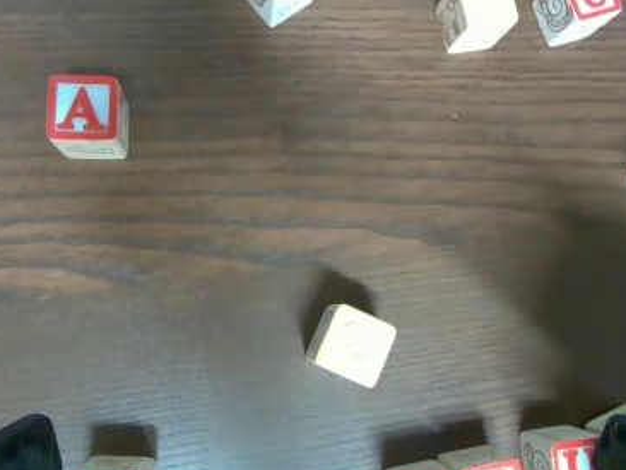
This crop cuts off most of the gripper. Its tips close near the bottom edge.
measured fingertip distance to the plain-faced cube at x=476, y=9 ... 10.3 inches
